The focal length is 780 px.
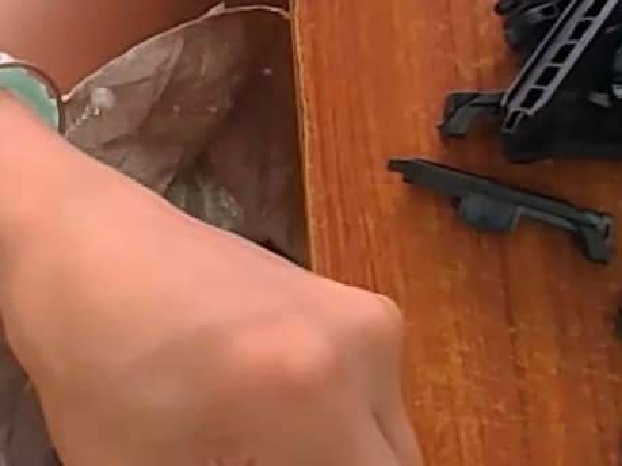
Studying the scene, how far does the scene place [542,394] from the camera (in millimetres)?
249

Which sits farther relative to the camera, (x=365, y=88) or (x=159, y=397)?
(x=365, y=88)

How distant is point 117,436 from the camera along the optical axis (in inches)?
5.75

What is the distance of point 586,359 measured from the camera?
0.251 meters

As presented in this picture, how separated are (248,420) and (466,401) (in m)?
0.130

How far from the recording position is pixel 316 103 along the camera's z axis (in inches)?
10.79

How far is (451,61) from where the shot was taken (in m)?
0.279

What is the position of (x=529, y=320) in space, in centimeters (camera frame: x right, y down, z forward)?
(7.2, 2.9, 25.5)

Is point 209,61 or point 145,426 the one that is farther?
point 209,61

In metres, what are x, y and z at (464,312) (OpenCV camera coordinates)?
(0.050, 0.026, 0.256)

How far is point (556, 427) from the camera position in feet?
0.807

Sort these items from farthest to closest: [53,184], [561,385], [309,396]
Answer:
[561,385] > [53,184] > [309,396]

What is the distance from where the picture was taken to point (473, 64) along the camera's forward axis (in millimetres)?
277

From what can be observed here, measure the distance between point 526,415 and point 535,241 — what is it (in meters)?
0.057

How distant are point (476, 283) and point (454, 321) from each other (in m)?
0.015

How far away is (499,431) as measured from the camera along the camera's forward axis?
0.246 meters

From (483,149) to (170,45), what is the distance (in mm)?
130

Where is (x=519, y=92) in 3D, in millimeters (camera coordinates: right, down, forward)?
(67, -45, 248)

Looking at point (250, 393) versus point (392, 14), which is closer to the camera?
point (250, 393)

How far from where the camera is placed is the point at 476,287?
258mm

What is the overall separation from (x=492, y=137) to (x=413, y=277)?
2.26 inches

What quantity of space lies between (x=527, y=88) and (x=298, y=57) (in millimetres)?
82

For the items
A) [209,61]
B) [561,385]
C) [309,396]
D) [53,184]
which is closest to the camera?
[309,396]
